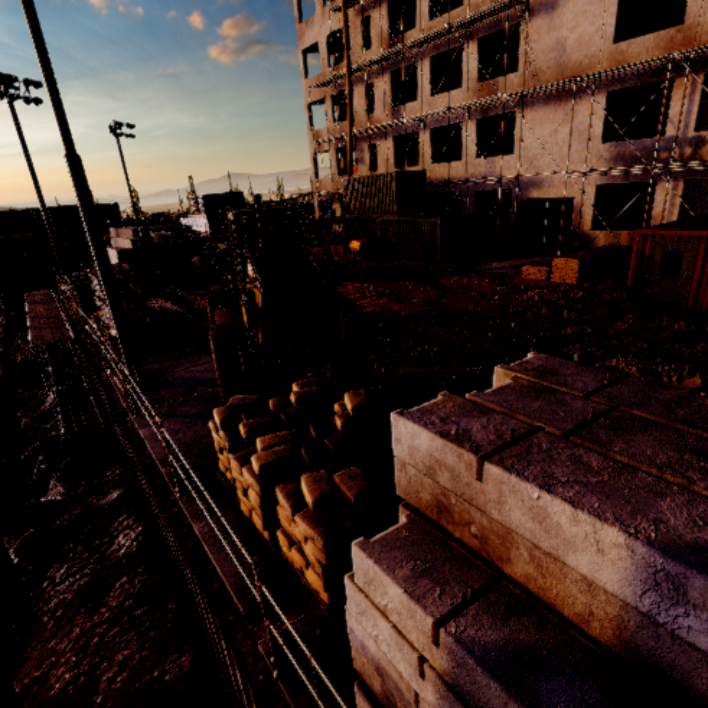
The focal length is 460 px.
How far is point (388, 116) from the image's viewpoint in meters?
35.3

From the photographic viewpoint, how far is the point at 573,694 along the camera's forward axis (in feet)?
6.95

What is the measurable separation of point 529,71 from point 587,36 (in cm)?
318

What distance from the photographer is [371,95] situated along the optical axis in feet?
127

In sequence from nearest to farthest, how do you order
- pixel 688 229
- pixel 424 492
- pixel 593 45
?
pixel 424 492 → pixel 688 229 → pixel 593 45

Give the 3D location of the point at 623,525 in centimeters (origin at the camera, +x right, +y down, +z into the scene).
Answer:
(129, 83, 215)

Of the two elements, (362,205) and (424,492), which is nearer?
(424,492)

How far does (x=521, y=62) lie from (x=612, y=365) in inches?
858

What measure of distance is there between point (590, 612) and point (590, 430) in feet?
3.66

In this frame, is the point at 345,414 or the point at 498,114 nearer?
the point at 345,414

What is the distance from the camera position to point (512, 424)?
3144mm

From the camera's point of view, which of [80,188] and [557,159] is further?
[557,159]

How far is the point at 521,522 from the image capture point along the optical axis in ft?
8.56

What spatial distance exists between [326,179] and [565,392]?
43826mm

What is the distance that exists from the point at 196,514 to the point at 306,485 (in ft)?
9.03

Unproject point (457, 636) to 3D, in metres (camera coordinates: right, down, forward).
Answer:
(0.58, 1.58, 2.46)

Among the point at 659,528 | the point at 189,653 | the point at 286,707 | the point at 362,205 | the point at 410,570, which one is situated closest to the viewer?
the point at 659,528

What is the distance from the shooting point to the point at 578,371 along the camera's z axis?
391 centimetres

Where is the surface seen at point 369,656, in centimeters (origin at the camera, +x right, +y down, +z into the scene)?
(13, 237, 343)

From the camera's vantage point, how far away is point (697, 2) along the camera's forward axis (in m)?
19.3

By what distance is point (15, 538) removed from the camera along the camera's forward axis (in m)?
18.1

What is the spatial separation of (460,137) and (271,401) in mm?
37799

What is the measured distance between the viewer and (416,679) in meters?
2.85
